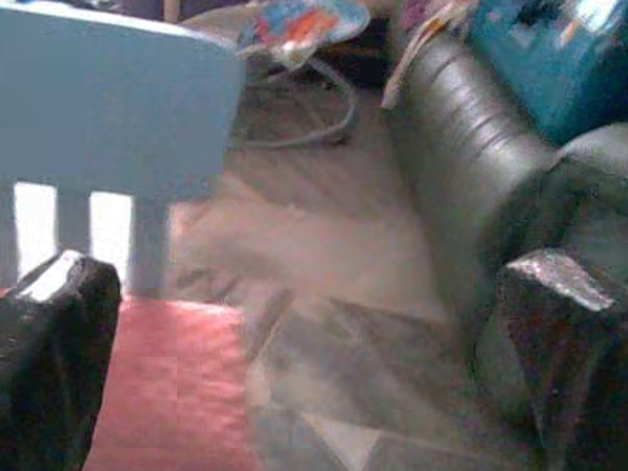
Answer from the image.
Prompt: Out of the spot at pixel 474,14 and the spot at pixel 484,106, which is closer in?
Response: spot at pixel 484,106

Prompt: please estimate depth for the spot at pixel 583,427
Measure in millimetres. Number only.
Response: 82

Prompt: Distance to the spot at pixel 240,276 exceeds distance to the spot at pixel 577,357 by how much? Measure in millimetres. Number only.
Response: 1143

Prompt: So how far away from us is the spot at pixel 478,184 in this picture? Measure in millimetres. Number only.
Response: 992

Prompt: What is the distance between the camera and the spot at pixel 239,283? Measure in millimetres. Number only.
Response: 1209

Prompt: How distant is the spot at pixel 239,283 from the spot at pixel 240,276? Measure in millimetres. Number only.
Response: 22

